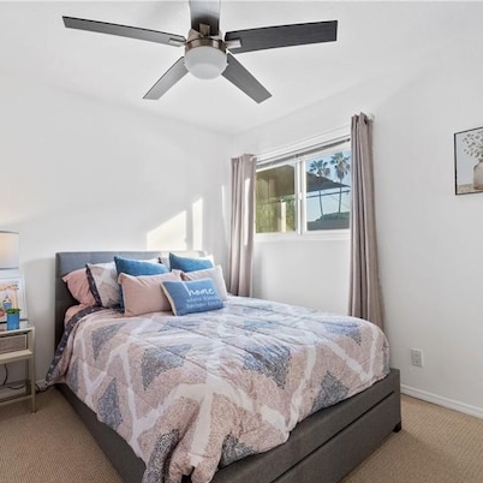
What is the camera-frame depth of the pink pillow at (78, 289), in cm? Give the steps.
Edge pixels: (75, 269), (86, 306)
True size across the line of sight ≈ 32.0 cm
Size in pixels = sqrt((86 - 75)^2 + (306 - 269)^2) = 39 px
Focal length ≈ 330 px
Depth = focal length * true size / size in pixels = 330 * 32.0 / 39 = 270.8 cm
